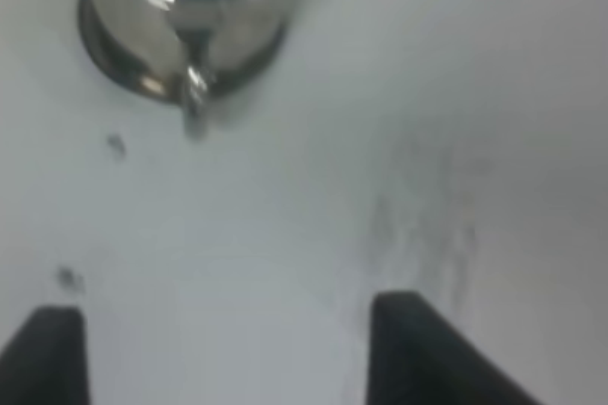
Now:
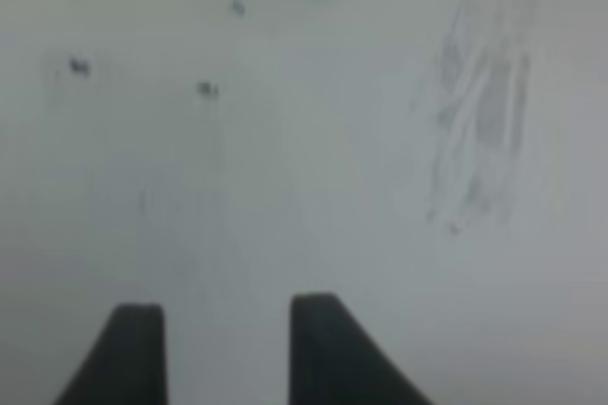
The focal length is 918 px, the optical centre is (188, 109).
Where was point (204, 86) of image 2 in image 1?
[66, 275]
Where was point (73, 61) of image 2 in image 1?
out of view
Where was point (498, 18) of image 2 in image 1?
[446, 167]
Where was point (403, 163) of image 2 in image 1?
[307, 401]
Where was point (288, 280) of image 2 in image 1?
out of view
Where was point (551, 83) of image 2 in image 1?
[501, 273]
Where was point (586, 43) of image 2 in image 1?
[551, 207]
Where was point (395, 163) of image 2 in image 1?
[298, 401]
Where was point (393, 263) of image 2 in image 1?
out of view
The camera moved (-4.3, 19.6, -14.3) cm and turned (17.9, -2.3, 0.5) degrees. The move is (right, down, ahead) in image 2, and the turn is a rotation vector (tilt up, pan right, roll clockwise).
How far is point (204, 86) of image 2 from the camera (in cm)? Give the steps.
Match in image 1: (66, 275)
Lens distortion: small
Corrected for the turn = (66, 275) rotated by (-17.9, 2.3, -0.5) degrees = (95, 600)
Disparity in y = 600 - 86 = 514 px
Pixels from centre = 600 - 109 = 491 px
Depth = (focal length · move down - pixels from centre · move ahead) / disparity = (918 · 19.6 - 491 · (-14.3)) / 514 = (17992.8 - (-7021.3)) / 514 = 25014.1 / 514 = 48.7 cm
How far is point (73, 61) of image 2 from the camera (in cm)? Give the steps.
Match in image 1: out of view, so can't triangulate
Depth by eye ≈ 49.6 cm
